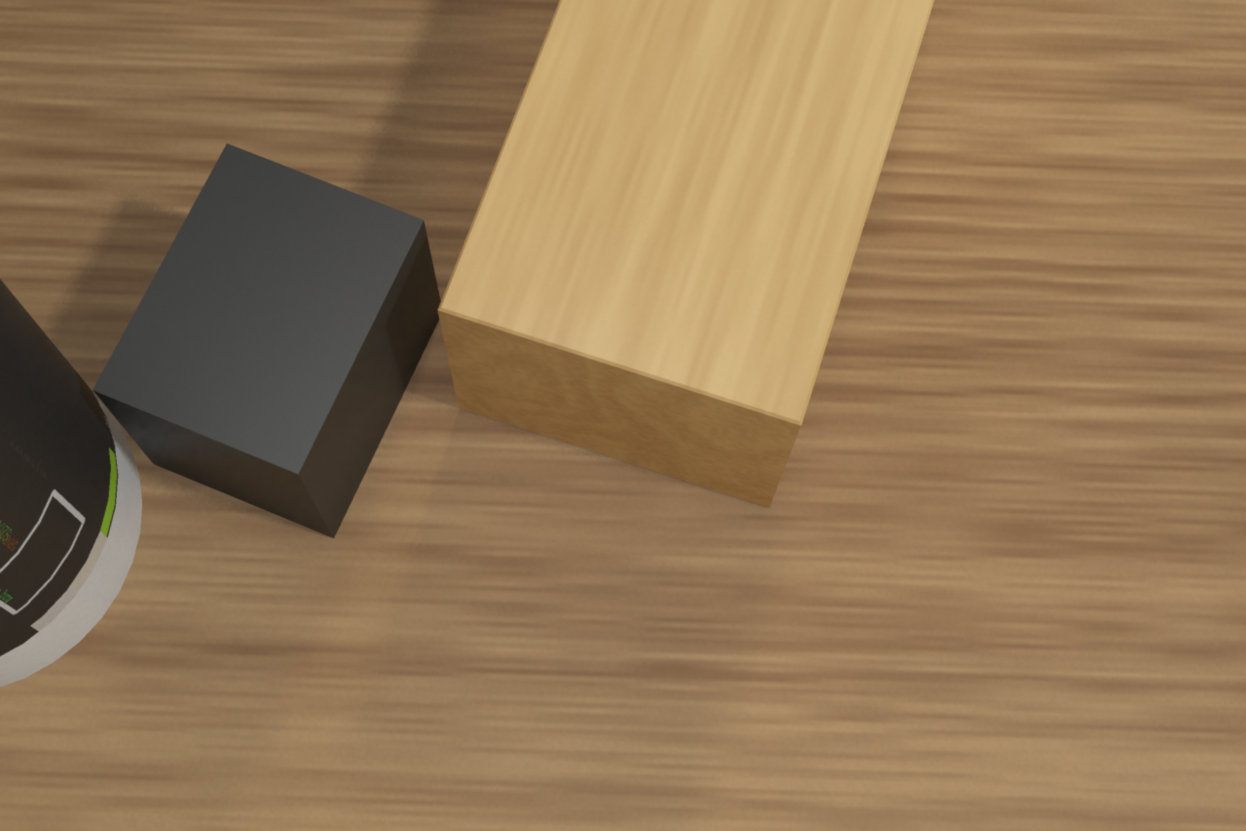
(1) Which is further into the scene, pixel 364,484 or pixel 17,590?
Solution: Pixel 364,484.
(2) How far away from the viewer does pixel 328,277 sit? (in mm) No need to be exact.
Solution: Roughly 242 mm.
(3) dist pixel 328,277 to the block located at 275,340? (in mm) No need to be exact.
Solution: Roughly 12 mm.
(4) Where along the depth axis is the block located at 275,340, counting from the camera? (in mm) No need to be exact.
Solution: Roughly 239 mm.
